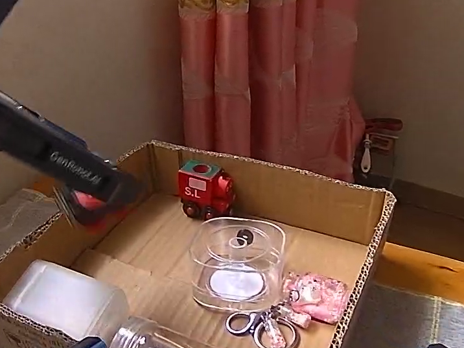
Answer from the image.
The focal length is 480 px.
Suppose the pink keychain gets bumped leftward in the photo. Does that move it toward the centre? yes
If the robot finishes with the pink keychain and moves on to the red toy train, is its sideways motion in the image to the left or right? left
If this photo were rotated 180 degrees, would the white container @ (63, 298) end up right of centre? yes
